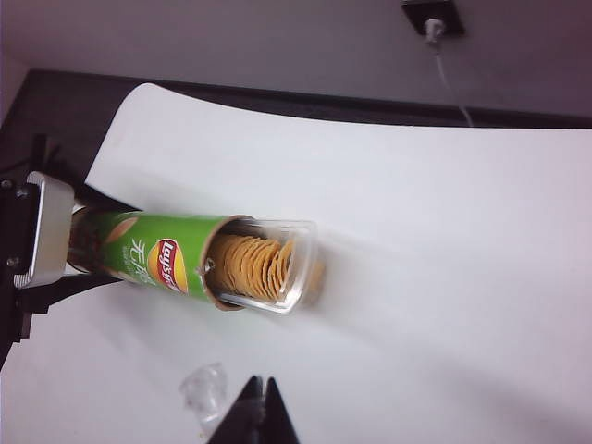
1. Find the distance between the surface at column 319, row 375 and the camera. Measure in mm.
285 mm
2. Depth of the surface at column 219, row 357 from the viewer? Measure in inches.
13.4 in
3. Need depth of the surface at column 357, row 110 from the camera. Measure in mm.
1160 mm
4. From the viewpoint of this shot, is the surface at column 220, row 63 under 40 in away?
no
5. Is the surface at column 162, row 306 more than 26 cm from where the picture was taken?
yes
